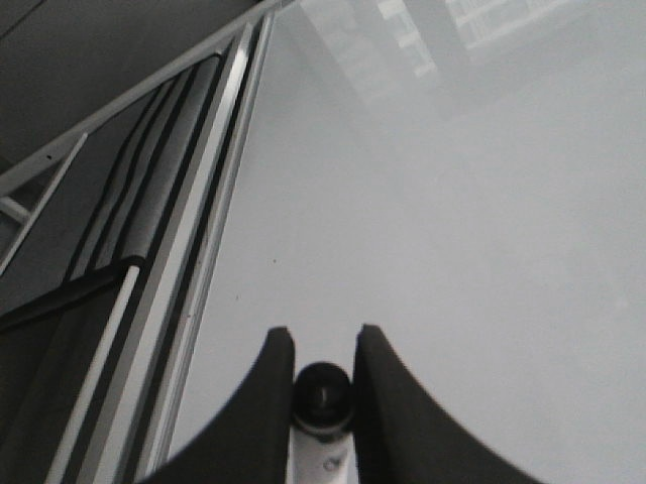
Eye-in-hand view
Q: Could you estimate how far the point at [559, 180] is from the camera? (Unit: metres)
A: 0.257 metres
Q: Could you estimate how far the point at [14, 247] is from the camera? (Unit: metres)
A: 0.679 metres
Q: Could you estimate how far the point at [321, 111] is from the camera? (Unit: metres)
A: 0.447 metres
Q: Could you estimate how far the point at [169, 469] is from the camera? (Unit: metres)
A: 0.064 metres
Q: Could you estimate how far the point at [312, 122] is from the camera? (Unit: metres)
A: 0.442 metres
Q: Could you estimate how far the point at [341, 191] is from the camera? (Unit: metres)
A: 0.354 metres
